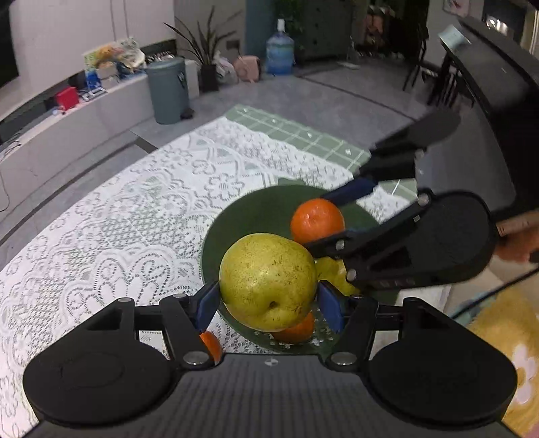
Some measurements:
Where is the big yellow-green pear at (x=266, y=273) located with respect to the camera? Answer as x, y, z in cm, with axes x right, y down, z forward.

(-0.2, 2.4, 12.3)

